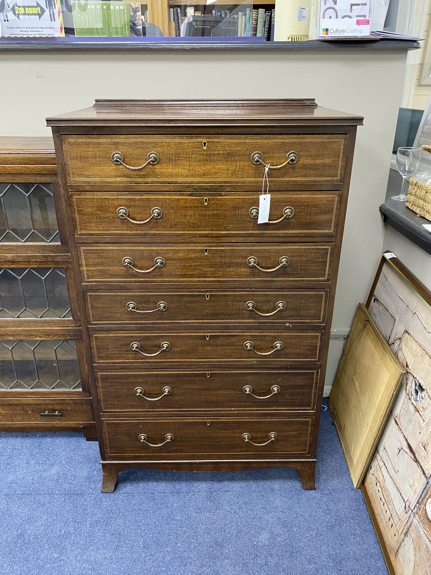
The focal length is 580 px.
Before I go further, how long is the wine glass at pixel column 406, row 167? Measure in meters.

0.18

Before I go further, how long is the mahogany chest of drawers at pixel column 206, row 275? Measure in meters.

1.04

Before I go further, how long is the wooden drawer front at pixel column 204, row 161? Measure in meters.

0.74

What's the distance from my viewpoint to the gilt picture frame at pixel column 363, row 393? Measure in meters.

1.95

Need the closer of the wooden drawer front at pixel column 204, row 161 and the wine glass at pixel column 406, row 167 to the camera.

wooden drawer front

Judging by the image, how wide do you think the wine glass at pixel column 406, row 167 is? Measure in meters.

0.07

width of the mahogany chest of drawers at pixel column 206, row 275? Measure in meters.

0.73

